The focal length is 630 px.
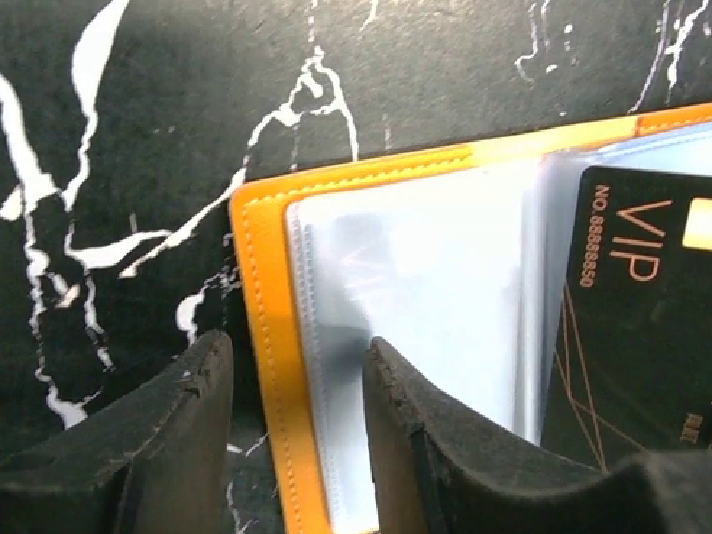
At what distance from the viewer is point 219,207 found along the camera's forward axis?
0.459 feet

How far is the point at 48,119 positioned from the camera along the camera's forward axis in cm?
12.4

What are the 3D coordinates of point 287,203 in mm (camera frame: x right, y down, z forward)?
(-16, -14, 142)

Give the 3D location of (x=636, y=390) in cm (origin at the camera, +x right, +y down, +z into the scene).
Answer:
(6.8, 3.0, 15.7)

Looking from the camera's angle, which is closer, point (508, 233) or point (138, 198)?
point (138, 198)

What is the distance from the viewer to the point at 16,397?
14.1cm

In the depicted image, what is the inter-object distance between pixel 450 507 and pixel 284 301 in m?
0.090

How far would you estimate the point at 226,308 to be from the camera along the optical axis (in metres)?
0.148

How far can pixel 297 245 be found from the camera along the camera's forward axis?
144 mm

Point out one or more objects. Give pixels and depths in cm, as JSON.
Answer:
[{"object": "black credit card", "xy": [699, 313], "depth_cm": 14.6}]

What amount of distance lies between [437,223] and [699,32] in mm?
79

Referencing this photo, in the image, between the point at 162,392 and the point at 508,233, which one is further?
the point at 508,233

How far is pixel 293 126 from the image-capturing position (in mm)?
138

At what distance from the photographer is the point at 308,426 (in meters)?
0.160

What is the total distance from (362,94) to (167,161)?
0.149 feet

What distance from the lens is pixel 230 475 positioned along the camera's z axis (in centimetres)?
16.4

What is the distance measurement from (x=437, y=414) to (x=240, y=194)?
0.069 m
